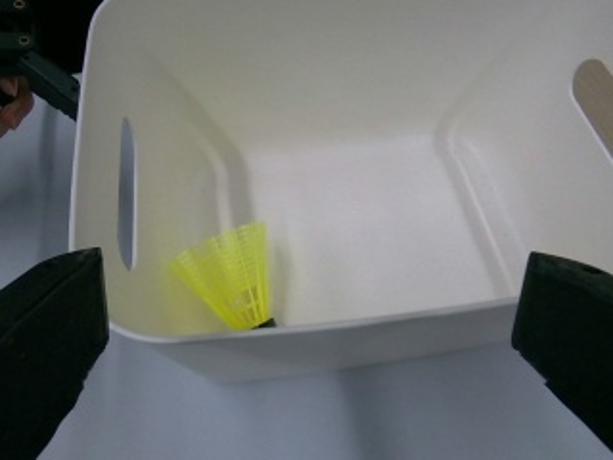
The yellow shuttlecock has a width of 5.0 centimetres.
From the viewpoint of this photo, the yellow shuttlecock is 24.4 centimetres away.
